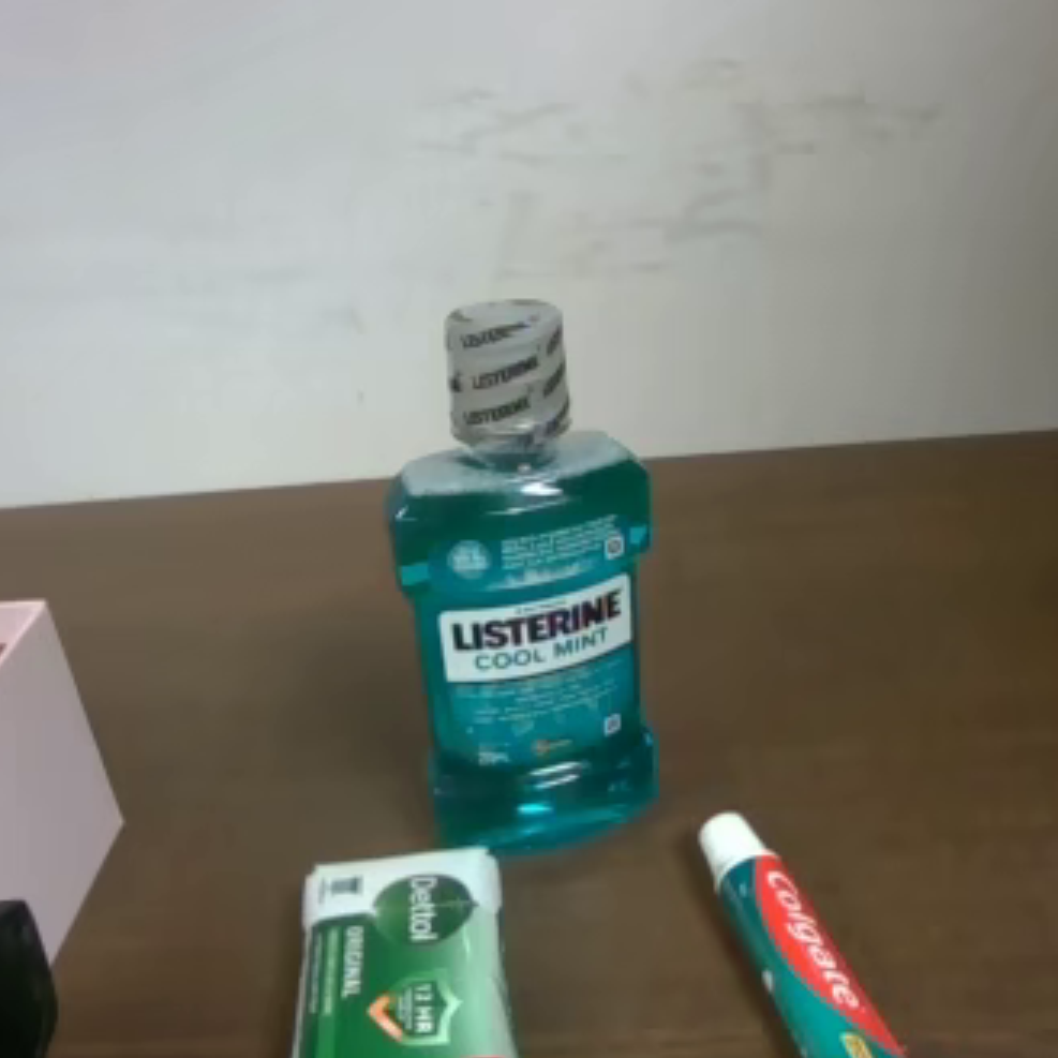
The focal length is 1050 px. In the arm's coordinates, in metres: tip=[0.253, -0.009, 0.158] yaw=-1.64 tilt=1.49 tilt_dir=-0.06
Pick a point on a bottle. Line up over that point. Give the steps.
Bottle: pixel (516, 512)
Spot straight below the gripper: below the image
Gap right in the image: about -0.013 m
Gap up in the image: about 0.193 m
Image right, in the arm's axes = (cos(yaw), sin(yaw)) = (cos(-1.64), sin(-1.64)) = (-0.069, -0.998)
Image up, in the arm's axes = (-sin(yaw), cos(yaw)) = (0.998, -0.069)
Move = gap right * image right + gap up * image up = -0.013 * (-0.069, -0.998) + 0.193 * (0.998, -0.069) = (0.194, 0.000) m
Goal = tip + move = (0.253, -0.009) + (0.194, 0.000) = (0.447, -0.009) m
Distance to move = sqrt(0.194^2 + 0.000^2) = 0.194 m
Lined up before moving (within 0.02 m)? 0.194 >= 0.02, so no
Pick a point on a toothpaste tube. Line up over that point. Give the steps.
Toothpaste tube: pixel (808, 969)
Spot straight below the gripper: below the image
Gap right in the image: about 0.059 m
Gap up in the image: about 0.126 m
Image right, in the arm's axes = (cos(yaw), sin(yaw)) = (cos(-1.64), sin(-1.64)) = (-0.069, -0.998)
Image up, in the arm's axes = (-sin(yaw), cos(yaw)) = (0.998, -0.069)
Move = gap right * image right + gap up * image up = 0.059 * (-0.069, -0.998) + 0.126 * (0.998, -0.069) = (0.122, -0.068) m
Goal = tip + move = (0.253, -0.009) + (0.122, -0.068) = (0.375, -0.077) m
Distance to move = sqrt(0.122^2 + (-0.068)^2) = 0.140 m
Lined up before moving (within 0.02 m)? 0.140 >= 0.02, so no
